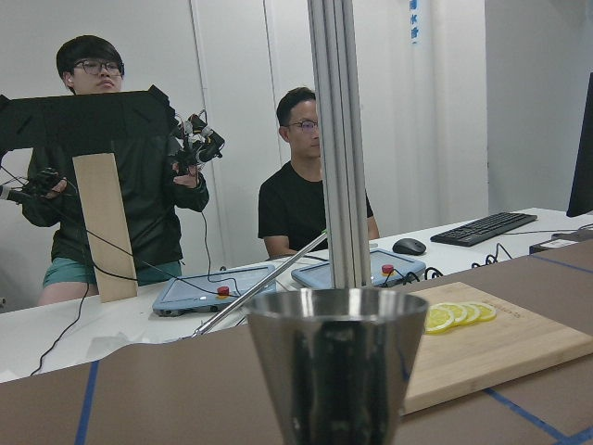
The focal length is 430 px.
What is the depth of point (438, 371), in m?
0.459
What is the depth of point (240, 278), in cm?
114.6
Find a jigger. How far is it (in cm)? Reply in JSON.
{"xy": [336, 348], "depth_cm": 10.0}
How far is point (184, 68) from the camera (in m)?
2.390
